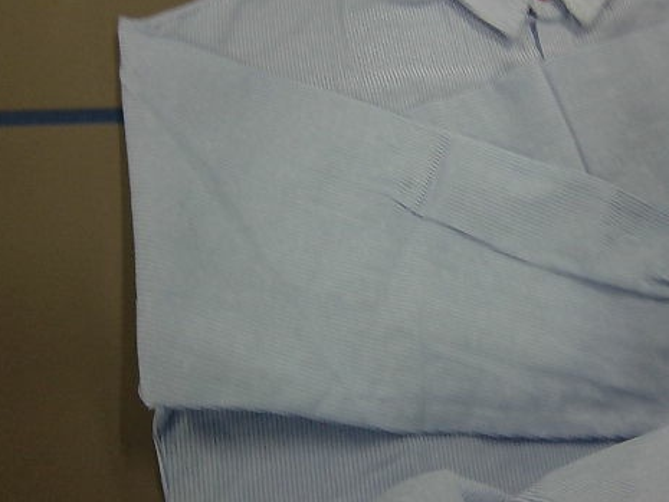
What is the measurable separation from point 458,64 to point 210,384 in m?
0.237

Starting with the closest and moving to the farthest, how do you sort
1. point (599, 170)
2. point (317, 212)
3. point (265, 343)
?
point (265, 343), point (317, 212), point (599, 170)

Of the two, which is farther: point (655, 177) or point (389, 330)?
point (655, 177)

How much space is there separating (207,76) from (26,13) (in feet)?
0.410

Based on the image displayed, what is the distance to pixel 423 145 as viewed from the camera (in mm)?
373

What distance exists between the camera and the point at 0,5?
407 millimetres

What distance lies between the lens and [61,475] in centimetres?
33.8

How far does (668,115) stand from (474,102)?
11.9 centimetres

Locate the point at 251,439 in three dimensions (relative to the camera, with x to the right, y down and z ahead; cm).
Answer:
(-4.1, 9.2, 33.1)

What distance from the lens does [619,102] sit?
0.399m

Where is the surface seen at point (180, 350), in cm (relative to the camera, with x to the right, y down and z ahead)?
(-7.4, 4.8, 32.7)

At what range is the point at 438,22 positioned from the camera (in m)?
0.411

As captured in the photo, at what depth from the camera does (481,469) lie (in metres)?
0.334

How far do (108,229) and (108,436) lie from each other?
11.1 centimetres

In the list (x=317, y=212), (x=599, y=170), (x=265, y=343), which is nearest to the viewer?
(x=265, y=343)

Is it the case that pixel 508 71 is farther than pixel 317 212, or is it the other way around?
pixel 508 71

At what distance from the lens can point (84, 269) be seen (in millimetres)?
369

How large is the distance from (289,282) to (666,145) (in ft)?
0.783

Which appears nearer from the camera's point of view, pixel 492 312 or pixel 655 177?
pixel 492 312

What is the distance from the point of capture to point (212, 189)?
361 millimetres

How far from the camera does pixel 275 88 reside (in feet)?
1.251

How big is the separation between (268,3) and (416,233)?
6.78 inches

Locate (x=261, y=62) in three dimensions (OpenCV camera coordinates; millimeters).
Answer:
(-43, -111, 392)
